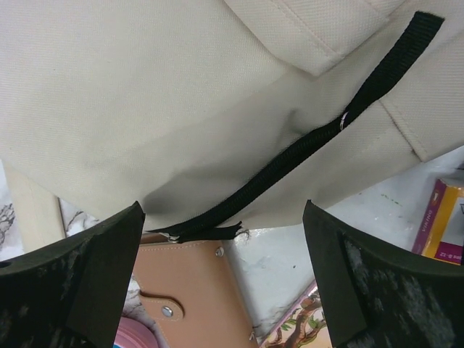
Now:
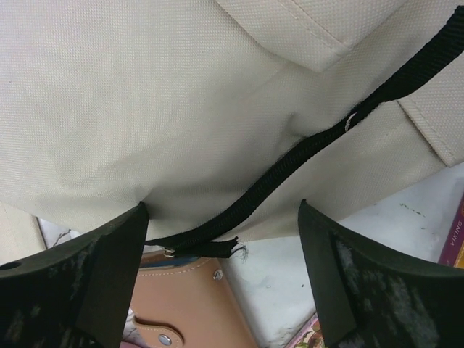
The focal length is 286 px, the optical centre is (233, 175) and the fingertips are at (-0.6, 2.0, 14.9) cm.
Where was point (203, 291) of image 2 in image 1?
[205, 265]
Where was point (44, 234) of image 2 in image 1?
[63, 211]
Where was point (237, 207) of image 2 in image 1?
[240, 194]
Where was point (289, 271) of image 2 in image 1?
[284, 253]
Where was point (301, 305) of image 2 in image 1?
[292, 285]
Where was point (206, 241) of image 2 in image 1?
[211, 227]
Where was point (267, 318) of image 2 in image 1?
[261, 298]
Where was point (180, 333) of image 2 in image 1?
[182, 305]
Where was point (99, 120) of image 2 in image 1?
[123, 108]
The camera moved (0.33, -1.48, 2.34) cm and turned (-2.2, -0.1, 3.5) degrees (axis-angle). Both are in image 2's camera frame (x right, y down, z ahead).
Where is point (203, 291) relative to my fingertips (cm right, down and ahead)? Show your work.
Same point in image 1: (205, 265)
Lens distortion: small
Corrected for the turn = (205, 265) rotated by (2.2, 0.1, -3.5) degrees = (211, 255)
Shift in y = 255 - 291 = -36 px
Pixels from centre = 255 - 175 = 80 px
Depth = (focal length * move down - pixels from centre * move ahead) / shift = (286 * (-1.48) - 80 * 2.34) / (-36) = (-423.28 - 187.2) / (-36) = -610.48 / (-36) = 17.0 cm
Right of the camera = (x - centre x) * depth / focal length = (203 - 233) * 17.0 / 286 = -1.8 cm
Down from the camera = (y - centre y) * depth / focal length = (291 - 175) * 17.0 / 286 = 6.9 cm
Offset = (right, down, depth) - fingertips = (-1.8, 6.9, 17.0) - (-0.6, 2.0, 14.9) = (-1.2, 4.9, 2.1) cm
Between the fingers? no
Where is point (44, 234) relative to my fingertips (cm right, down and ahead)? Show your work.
Same point in image 1: (63, 211)
Lens distortion: small
Corrected for the turn = (63, 211) rotated by (2.2, 0.1, -3.5) degrees = (67, 210)
Shift in y = 210 - 234 = -24 px
Pixels from centre = 210 - 175 = 35 px
Depth = (focal length * move down - pixels from centre * move ahead) / shift = (286 * (-1.48) - 35 * 2.34) / (-24) = (-423.28 - 81.9) / (-24) = -505.18 / (-24) = 21.0 cm
Right of the camera ≈ -14.1 cm
Down from the camera ≈ 4.4 cm
Offset = (right, down, depth) - fingertips = (-14.1, 4.4, 21.0) - (-0.6, 2.0, 14.9) = (-13.5, 2.4, 6.1) cm
Between the fingers? no
